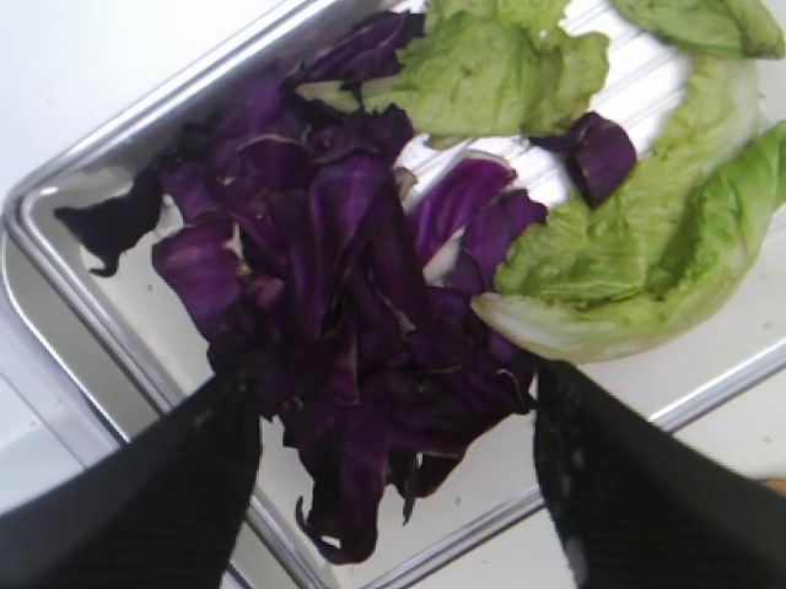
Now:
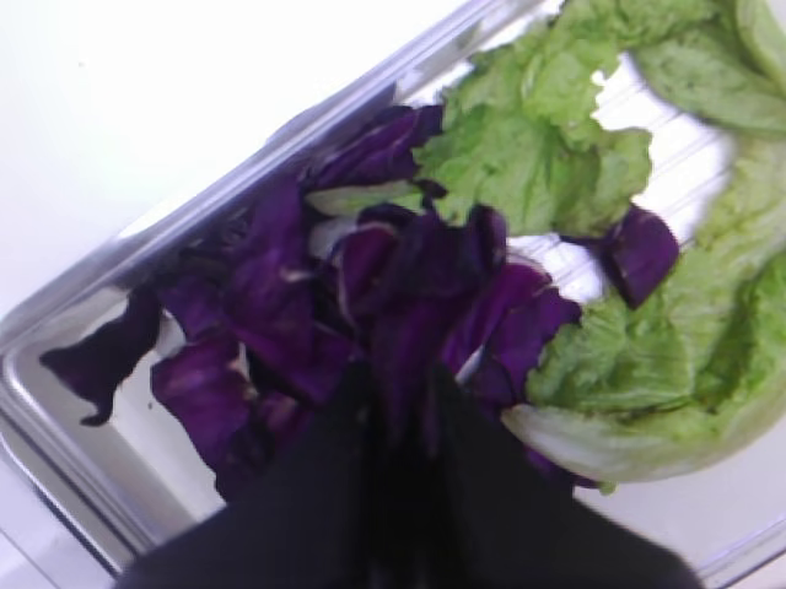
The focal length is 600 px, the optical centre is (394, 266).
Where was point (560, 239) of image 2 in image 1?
[530, 144]
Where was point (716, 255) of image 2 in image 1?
[670, 164]
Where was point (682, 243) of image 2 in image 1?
[640, 153]
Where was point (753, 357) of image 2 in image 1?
[698, 250]
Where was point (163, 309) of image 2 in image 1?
[164, 195]
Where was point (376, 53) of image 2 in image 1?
out of view
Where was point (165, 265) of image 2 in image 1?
[169, 145]
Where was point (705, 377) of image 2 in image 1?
[655, 271]
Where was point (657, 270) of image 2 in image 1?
[616, 173]
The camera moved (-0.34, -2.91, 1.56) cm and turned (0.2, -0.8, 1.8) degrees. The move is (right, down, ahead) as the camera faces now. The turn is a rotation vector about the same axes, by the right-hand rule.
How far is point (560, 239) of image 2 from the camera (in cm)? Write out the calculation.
Match in image 1: (530, 144)
Lens distortion: small
With the camera's turn undone = (530, 144) rotated by (-0.2, 0.8, -1.8) degrees = (535, 141)
Parallax in y = 141 - 239 = -98 px
Pixels from centre = 141 - 266 = -125 px
Depth = (focal length * move down - pixels from centre * move ahead) / parallax = (600 * (-2.91) - (-125) * 1.56) / (-98) = (-1746 - (-195)) / (-98) = -1551 / (-98) = 15.8 cm
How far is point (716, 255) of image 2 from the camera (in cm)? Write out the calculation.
Match in image 1: (670, 164)
Lens distortion: small
With the camera's turn undone = (670, 164) rotated by (-0.2, 0.8, -1.8) degrees = (677, 157)
Parallax in y = 157 - 255 = -98 px
Pixels from centre = 157 - 266 = -109 px
Depth = (focal length * move down - pixels from centre * move ahead) / parallax = (600 * (-2.91) - (-109) * 1.56) / (-98) = (-1746 - (-170.04)) / (-98) = -1575.96 / (-98) = 16.1 cm
